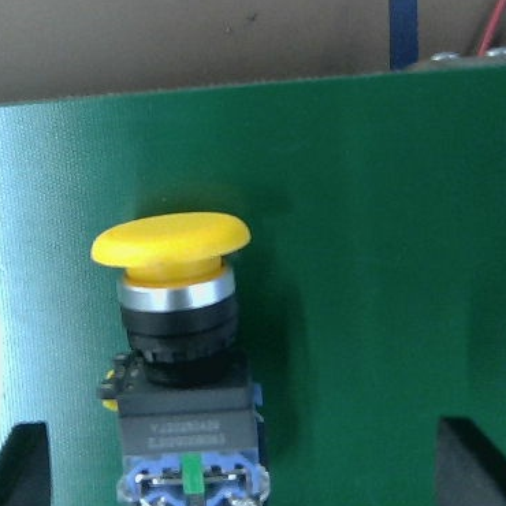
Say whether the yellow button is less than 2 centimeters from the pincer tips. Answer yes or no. no
